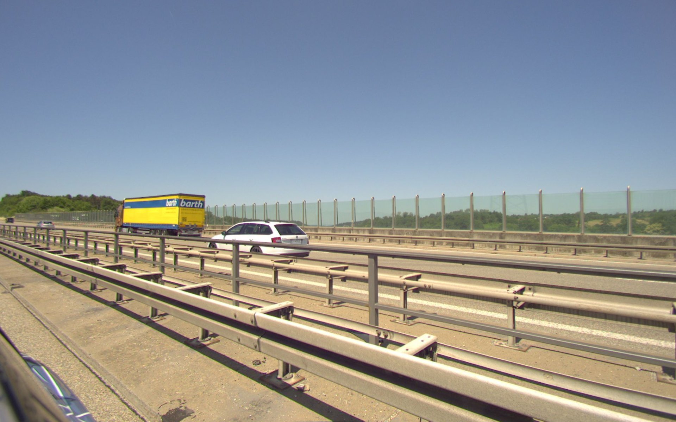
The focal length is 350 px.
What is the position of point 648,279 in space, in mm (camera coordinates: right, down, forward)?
(9348, 2010, 10399)

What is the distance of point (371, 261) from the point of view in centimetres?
852

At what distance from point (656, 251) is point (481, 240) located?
788 cm

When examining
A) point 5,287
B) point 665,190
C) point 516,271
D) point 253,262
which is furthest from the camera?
point 665,190

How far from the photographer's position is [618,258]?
1731cm

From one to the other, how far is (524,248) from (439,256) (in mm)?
6590

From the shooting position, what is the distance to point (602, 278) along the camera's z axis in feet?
33.9

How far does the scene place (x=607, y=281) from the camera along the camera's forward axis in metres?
9.62

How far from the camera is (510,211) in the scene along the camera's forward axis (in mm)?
21837

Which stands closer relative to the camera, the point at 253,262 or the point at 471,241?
the point at 253,262

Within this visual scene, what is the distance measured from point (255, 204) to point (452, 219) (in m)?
22.5

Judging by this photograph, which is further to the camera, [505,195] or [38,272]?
[505,195]

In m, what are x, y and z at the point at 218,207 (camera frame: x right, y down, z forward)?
(-10.30, -0.18, 31.64)

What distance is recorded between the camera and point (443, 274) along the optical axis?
10.6 meters

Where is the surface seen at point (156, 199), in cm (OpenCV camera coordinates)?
(-1748, -97, 3485)

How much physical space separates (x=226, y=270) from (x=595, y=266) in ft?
46.4

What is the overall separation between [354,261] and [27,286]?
709 centimetres

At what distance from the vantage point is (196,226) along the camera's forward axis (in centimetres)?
3019

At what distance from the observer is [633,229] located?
17841 millimetres

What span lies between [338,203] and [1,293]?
25.2 meters

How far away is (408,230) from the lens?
26.1 metres

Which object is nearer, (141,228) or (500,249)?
(500,249)

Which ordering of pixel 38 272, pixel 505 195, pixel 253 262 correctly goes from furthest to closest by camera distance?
pixel 505 195
pixel 38 272
pixel 253 262
